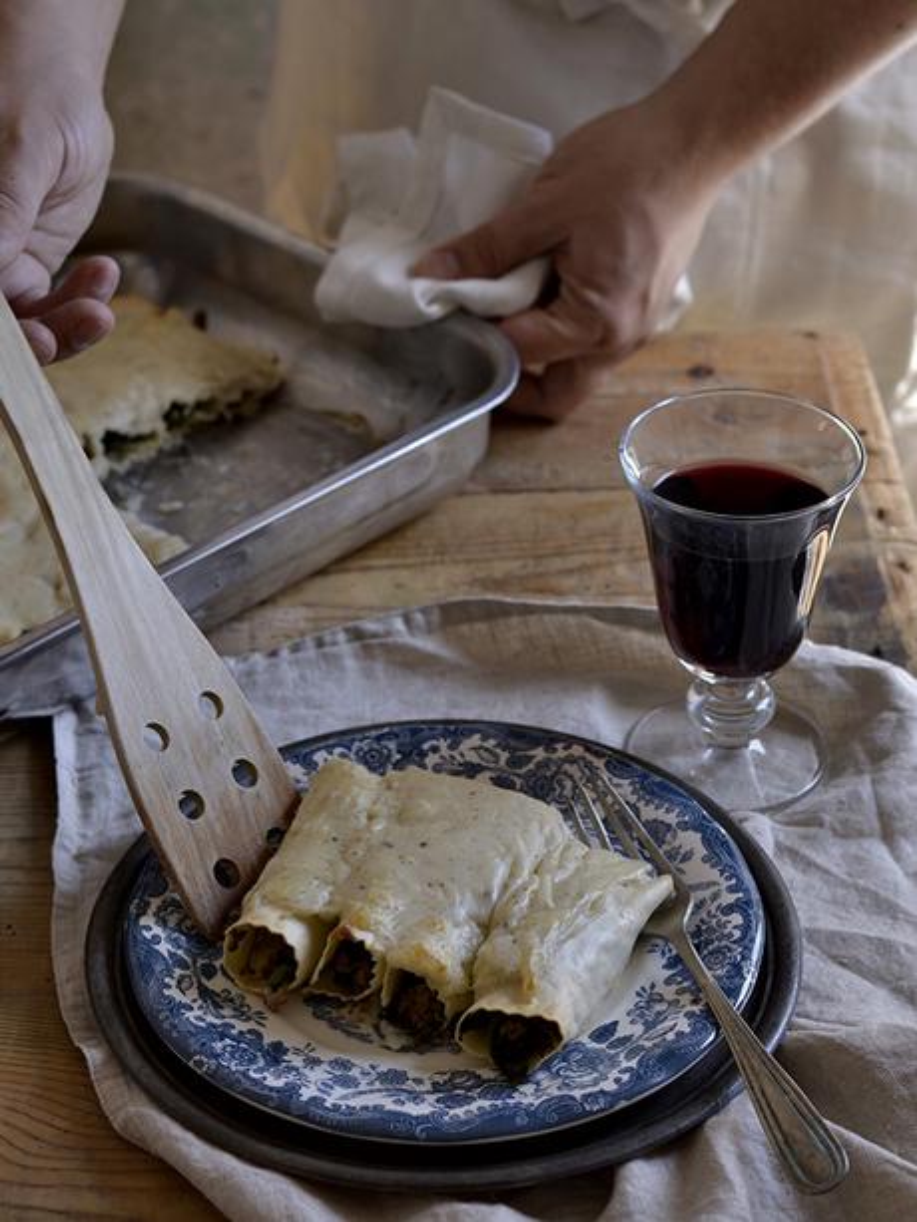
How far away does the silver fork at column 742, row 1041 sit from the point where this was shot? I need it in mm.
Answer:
898 millimeters, roughly.
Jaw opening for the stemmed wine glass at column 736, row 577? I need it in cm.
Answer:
Best guess: 7.1 centimeters.
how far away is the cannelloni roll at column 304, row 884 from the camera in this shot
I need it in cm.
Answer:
Roughly 95.8 centimeters.
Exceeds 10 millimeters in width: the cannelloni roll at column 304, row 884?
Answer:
Yes
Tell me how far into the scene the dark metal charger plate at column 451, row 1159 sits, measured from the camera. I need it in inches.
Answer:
Estimated at 34.9 inches.
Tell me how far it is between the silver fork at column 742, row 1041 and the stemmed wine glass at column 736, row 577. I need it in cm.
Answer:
21.8 centimeters
